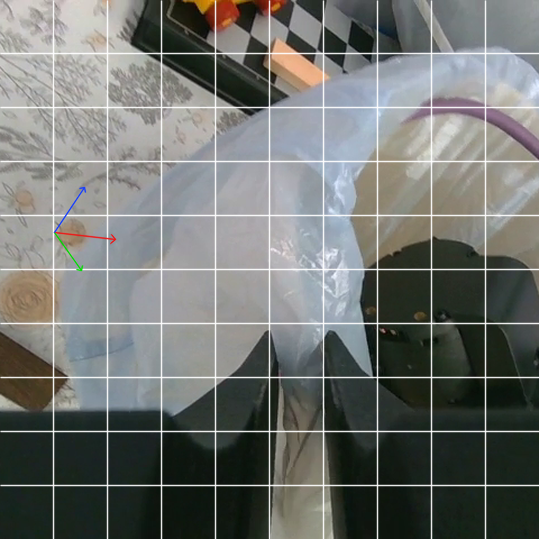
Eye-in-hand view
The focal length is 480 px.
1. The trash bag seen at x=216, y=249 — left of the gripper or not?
yes
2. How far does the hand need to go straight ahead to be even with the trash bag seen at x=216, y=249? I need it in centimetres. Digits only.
2
